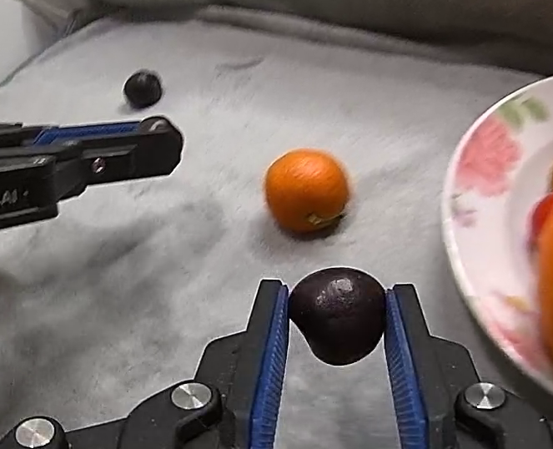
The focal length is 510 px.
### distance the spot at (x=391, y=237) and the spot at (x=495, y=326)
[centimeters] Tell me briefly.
roughly 8.0 cm

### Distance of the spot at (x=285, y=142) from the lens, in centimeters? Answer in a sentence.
It's 27.8 cm away.

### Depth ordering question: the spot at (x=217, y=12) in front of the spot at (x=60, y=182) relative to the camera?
No

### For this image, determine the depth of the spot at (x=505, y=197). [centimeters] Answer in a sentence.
It's roughly 19.3 cm from the lens.

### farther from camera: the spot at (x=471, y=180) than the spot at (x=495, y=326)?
Yes

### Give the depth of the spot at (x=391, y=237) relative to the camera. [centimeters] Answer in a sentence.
That's 21.8 cm.

